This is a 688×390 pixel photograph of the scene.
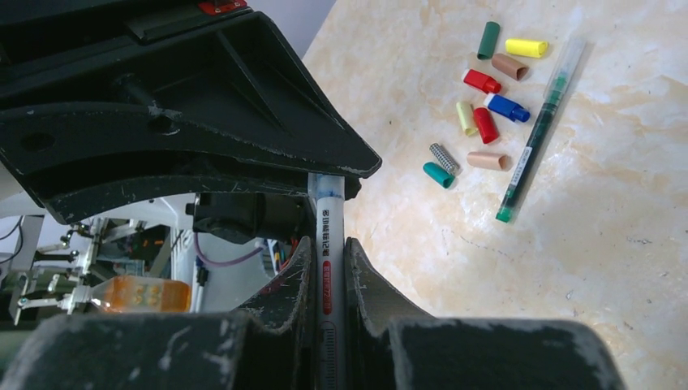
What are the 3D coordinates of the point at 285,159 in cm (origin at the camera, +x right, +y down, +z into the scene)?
(-2.2, -1.4, 13.3)

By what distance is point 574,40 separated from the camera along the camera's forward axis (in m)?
0.252

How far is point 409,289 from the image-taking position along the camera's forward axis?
0.328 metres

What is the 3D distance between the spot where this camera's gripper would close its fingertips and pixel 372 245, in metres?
0.234

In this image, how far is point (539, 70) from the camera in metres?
0.272

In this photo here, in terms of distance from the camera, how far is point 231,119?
0.132 metres

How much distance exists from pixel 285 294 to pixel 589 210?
0.740 ft

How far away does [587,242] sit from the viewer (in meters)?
0.225

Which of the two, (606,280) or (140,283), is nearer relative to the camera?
(606,280)

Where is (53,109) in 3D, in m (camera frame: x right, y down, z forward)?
(-0.079, -0.024, 0.094)

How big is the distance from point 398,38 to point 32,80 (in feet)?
1.254

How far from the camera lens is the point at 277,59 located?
0.148 meters

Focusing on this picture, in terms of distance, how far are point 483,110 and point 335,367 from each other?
0.865 ft

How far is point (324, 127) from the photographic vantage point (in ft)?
0.476

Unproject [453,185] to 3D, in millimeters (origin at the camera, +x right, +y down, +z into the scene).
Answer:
(97, -11, 314)

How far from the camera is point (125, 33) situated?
0.397 ft

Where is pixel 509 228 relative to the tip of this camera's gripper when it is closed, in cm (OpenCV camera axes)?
(13.0, 0.3, 11.8)

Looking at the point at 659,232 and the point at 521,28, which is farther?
the point at 521,28

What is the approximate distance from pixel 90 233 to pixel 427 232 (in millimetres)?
2912

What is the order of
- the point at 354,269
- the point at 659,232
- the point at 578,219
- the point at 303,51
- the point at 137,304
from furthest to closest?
1. the point at 137,304
2. the point at 303,51
3. the point at 578,219
4. the point at 659,232
5. the point at 354,269

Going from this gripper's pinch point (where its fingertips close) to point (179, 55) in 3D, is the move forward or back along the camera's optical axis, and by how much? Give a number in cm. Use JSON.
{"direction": "back", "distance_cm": 2.5}

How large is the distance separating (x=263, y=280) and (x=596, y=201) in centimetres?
44.5

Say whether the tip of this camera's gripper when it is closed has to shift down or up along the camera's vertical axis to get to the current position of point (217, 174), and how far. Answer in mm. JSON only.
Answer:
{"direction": "up", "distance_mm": 30}

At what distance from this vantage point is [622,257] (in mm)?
210

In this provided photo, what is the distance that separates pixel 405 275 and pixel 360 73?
269 mm

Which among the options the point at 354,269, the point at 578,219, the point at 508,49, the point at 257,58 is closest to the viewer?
the point at 354,269

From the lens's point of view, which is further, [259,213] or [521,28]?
[259,213]
